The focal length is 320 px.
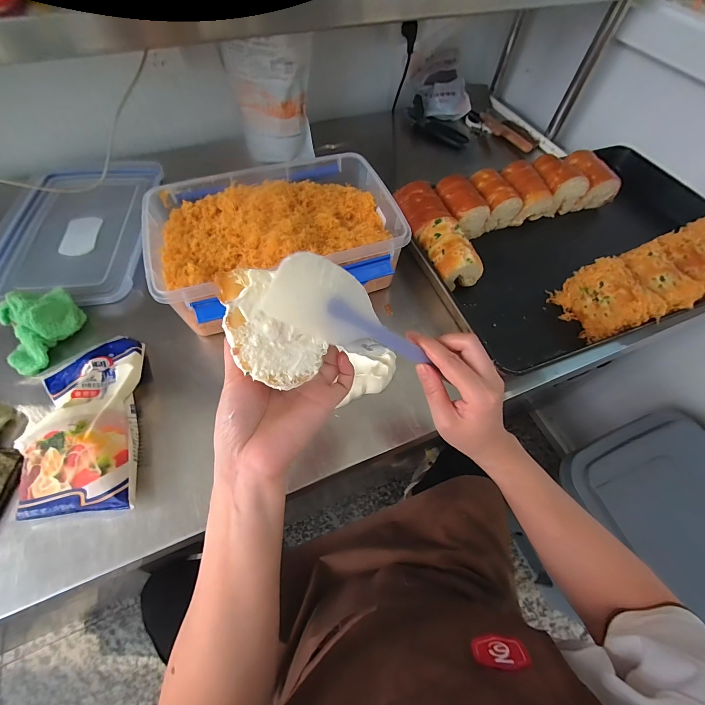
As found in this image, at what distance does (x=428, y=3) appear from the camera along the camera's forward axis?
2.254ft

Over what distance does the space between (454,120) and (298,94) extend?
1.507 ft

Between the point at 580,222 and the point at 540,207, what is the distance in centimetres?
16.0

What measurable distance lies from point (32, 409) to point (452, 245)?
64.2 centimetres

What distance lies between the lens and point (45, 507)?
351 mm

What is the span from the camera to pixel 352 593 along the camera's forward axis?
49.5 cm

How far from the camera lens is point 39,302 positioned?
0.463 metres

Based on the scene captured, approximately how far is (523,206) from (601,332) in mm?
278

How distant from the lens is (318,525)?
108.0 cm

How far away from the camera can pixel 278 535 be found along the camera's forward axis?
9.58 inches

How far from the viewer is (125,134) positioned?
0.730m

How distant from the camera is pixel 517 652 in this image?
0.829 ft

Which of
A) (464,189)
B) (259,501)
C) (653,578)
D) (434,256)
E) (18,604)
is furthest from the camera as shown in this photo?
(464,189)

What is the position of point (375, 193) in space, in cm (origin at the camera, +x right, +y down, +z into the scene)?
(3.8, -26.8, 54.3)

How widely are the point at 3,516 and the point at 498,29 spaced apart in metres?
1.377

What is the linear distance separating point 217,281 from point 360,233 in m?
0.339

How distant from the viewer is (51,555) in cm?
35.3

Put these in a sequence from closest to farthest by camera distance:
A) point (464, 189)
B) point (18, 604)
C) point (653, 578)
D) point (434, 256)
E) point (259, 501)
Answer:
point (259, 501) → point (653, 578) → point (18, 604) → point (434, 256) → point (464, 189)

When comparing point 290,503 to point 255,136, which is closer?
point 255,136

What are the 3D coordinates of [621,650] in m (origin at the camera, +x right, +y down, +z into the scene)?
(0.203, 0.225, 0.242)

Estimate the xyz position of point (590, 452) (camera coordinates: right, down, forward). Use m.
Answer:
(0.500, 0.209, 0.673)

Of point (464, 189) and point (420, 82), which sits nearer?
point (464, 189)

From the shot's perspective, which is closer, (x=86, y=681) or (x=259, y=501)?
(x=259, y=501)
